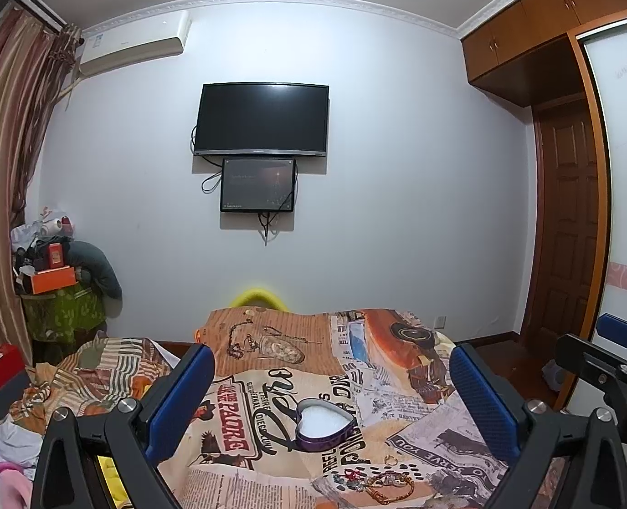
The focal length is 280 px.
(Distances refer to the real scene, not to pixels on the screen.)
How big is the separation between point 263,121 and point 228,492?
1.56 meters

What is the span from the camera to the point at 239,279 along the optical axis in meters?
1.57

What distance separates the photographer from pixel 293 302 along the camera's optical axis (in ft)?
5.36

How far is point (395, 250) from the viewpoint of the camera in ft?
5.52

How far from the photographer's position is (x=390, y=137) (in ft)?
5.20

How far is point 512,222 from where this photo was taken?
1796 mm

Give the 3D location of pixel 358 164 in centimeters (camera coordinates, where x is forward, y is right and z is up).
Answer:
(158.2, 25.9, 53.6)

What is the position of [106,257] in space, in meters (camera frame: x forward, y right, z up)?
(1.426, -1.317, 0.000)

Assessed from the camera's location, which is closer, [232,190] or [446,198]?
[232,190]

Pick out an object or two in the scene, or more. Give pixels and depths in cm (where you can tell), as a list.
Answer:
- small gold ring (393, 459)
- wall-mounted TV (261, 120): 140.0 cm
- heart-shaped box (324, 425): 40.4 cm
- bed (427, 338): 84.0 cm
- wooden door (566, 228): 141.0 cm
- smaller screen (258, 185): 144.5 cm

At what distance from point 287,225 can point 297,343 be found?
2.841ft

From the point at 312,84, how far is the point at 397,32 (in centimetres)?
87.6

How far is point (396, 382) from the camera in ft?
2.03

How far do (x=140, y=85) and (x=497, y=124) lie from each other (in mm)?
2594

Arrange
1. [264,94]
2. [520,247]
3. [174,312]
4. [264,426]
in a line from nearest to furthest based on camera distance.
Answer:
[264,426] < [264,94] < [174,312] < [520,247]

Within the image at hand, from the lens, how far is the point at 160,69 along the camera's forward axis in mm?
1325

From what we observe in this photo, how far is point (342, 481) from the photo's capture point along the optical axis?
0.26m

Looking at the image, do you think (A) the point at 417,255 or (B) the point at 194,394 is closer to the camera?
(B) the point at 194,394
